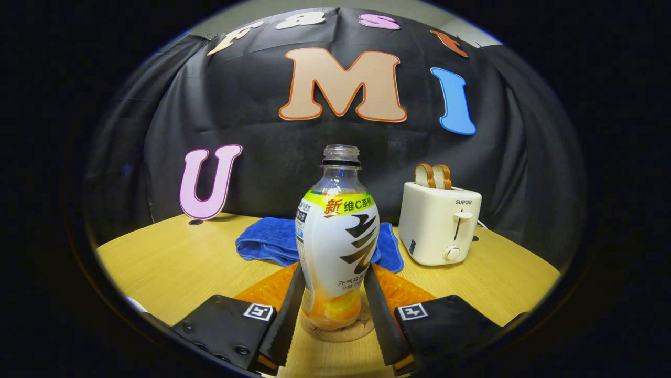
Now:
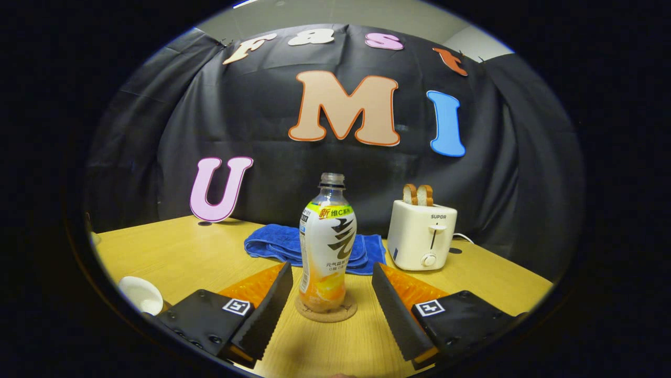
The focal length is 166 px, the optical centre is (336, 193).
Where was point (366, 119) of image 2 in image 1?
[367, 94]
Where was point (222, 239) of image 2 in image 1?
[214, 238]
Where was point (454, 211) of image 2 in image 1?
[478, 195]
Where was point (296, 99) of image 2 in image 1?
[287, 78]
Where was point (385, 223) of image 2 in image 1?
[394, 209]
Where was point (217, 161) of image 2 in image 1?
[204, 153]
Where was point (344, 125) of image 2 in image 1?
[343, 100]
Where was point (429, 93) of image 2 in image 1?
[433, 70]
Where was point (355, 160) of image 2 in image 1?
[357, 139]
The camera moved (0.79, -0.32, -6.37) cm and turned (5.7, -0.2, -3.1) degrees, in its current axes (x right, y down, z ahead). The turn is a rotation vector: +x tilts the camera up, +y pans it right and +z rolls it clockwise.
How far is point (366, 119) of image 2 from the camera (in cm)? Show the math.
In image 1: (367, 94)
Lens distortion: too large to triangulate
Depth ≈ 47.3 cm
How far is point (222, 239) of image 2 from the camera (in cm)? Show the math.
In image 1: (214, 238)
Lens distortion: too large to triangulate
Depth ≈ 36.4 cm
